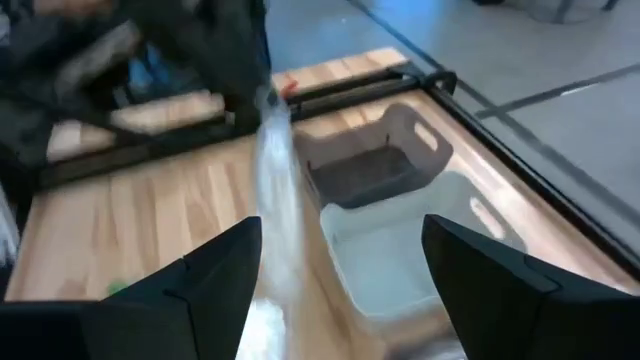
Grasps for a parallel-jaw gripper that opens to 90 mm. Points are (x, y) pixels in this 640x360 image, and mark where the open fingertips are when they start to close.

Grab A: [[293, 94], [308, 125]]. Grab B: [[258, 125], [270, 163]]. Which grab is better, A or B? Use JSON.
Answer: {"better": "B", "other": "misses"}

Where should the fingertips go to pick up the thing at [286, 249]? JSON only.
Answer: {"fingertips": [[245, 136], [306, 146]]}

